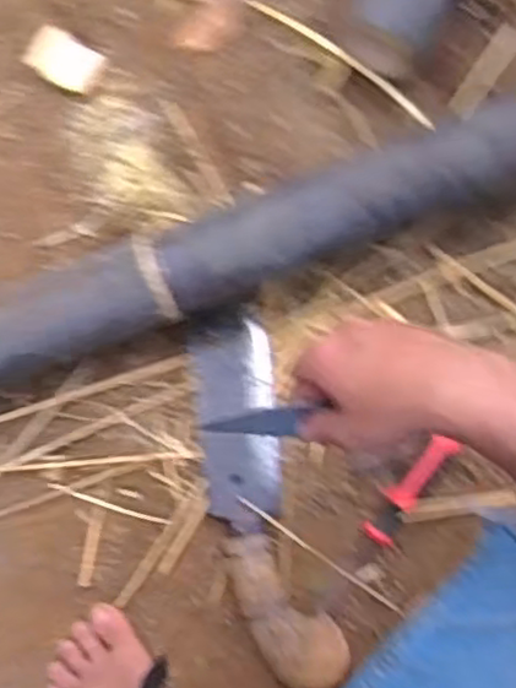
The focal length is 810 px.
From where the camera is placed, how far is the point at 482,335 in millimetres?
802

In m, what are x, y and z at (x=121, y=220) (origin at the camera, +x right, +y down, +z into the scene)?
(-0.135, -0.116, 0.817)

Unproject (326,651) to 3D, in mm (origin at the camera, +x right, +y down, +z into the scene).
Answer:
(62, 277, 698)

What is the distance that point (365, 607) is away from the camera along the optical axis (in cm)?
73.9

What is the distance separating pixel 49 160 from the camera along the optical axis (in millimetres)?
829

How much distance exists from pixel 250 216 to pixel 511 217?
0.870 feet

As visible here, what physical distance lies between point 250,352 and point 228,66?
29.3 centimetres

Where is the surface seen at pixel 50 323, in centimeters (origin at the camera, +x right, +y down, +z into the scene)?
(-18.6, -1.5, 72.6)

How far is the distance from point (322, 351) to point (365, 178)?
311 mm

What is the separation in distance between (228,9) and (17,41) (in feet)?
0.695

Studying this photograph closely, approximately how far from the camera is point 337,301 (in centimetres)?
80.4

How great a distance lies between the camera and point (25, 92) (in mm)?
840

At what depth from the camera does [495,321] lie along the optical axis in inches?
31.45

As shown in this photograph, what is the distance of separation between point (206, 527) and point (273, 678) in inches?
6.12

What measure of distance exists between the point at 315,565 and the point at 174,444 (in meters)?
0.177

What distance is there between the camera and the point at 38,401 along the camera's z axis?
0.765 metres

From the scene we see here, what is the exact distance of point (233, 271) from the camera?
736 mm

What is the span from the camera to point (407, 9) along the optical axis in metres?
0.840
